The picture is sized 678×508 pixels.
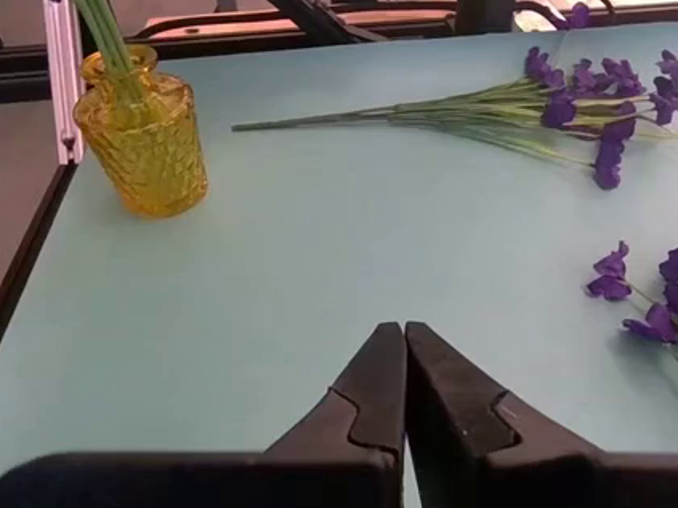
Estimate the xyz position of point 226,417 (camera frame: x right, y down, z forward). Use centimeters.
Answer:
(-5.5, 8.0, 25.4)

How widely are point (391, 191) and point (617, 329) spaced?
0.557ft

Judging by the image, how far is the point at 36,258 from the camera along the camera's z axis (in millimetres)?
340

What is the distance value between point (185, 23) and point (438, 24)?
281 millimetres

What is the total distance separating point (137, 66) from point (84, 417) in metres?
0.20

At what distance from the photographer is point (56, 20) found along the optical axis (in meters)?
0.42

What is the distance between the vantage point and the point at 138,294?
1.025ft

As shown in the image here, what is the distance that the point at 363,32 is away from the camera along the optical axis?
18.67 inches

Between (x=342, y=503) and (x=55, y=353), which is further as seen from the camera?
(x=55, y=353)

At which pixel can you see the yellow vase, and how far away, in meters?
(140, 137), 0.320 meters

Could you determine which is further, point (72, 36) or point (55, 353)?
point (72, 36)

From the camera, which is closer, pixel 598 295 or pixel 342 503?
pixel 342 503

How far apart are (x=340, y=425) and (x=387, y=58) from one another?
0.47 meters

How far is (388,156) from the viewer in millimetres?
398

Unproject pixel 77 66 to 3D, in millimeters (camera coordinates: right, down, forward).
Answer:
(-215, -155, 431)

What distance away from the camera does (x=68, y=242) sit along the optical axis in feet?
1.14

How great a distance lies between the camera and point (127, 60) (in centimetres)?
30.3

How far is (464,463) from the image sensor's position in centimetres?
6.2
